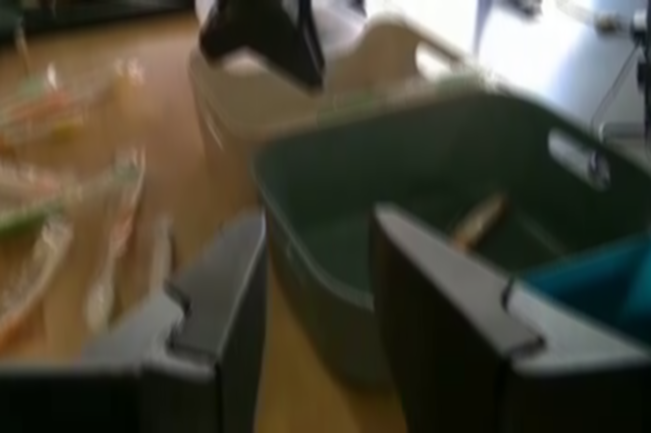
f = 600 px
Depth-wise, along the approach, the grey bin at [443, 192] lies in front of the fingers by 28.8 cm.
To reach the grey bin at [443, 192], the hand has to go right.
